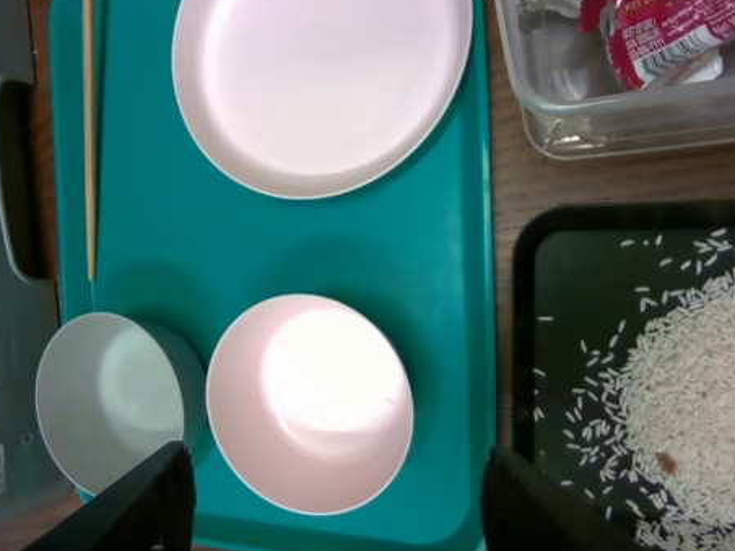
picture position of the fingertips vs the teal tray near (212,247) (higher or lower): lower
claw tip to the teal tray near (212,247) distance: 11.0 inches
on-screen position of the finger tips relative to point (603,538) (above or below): above
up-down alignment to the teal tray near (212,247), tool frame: down by 2.3 inches
